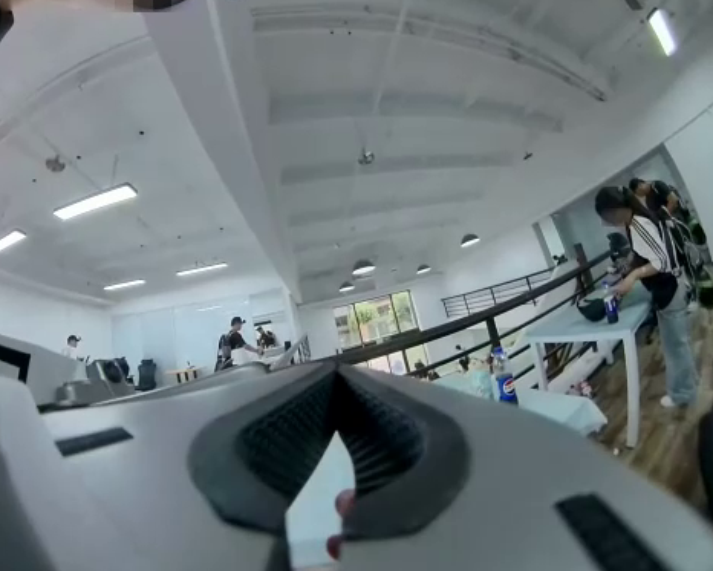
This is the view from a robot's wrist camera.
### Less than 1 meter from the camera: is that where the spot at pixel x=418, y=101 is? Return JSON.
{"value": false}

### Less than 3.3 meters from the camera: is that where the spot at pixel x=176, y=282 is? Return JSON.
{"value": false}

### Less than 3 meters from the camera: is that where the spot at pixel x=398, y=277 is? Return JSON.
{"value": false}

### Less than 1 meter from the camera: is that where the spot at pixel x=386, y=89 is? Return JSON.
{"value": false}

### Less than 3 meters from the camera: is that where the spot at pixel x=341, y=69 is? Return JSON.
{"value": true}

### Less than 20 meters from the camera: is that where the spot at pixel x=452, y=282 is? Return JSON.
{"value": true}

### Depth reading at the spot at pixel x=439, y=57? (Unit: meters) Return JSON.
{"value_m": 1.73}

